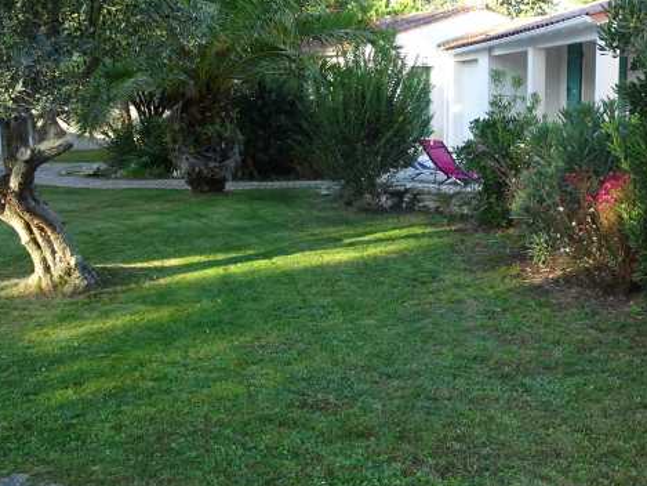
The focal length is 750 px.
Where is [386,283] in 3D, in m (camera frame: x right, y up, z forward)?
(0.65, -0.41, 7.60)

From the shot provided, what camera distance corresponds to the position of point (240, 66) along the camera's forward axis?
14.5 metres

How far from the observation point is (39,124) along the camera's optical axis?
22.6 ft

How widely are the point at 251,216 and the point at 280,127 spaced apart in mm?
6469

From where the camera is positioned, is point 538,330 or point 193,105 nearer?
point 538,330

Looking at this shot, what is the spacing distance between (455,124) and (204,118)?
6837 mm

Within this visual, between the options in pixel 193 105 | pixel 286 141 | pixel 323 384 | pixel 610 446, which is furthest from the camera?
pixel 286 141

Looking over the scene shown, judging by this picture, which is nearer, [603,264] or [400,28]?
[603,264]

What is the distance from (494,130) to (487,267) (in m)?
2.54

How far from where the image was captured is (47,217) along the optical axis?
7437mm

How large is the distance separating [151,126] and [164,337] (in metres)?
14.8

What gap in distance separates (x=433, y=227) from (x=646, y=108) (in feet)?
20.3

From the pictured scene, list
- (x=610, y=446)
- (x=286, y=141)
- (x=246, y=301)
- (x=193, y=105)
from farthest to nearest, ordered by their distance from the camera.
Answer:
(x=286, y=141) > (x=193, y=105) > (x=246, y=301) > (x=610, y=446)

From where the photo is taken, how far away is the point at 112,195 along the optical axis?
1584 centimetres

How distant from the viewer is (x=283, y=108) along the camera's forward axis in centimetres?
1838

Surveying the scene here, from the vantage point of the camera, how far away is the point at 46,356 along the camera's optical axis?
5.62 metres

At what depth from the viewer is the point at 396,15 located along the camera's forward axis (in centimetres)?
2693

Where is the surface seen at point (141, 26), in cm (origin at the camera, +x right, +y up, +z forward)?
(-151, 180, 626)

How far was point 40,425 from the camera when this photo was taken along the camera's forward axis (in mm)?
4369

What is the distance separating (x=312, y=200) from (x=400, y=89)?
3.12 meters

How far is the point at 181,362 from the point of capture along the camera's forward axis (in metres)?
5.38

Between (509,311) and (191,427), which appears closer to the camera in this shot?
(191,427)

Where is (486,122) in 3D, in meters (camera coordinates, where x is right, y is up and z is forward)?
(2.26, 1.67, 10.20)
